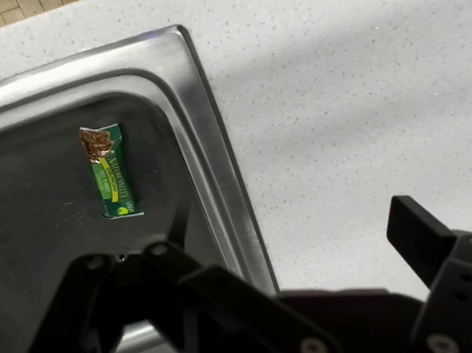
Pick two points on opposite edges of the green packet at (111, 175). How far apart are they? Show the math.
Actual span: about 13.0 cm
Edge pixels: (98, 129), (123, 216)
Apparent span = sqrt((123 - 98)^2 + (216 - 129)^2) = 91 px
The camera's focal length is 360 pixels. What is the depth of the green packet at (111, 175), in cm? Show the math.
Distance = focal length * actual span / apparent span = 360 * 13.0 / 91 = 51.4 cm
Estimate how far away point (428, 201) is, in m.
0.44
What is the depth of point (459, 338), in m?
0.07
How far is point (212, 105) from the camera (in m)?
0.36
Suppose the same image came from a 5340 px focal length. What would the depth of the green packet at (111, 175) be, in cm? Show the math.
Distance = focal length * actual span / apparent span = 5340 * 13.0 / 91 = 762.9 cm
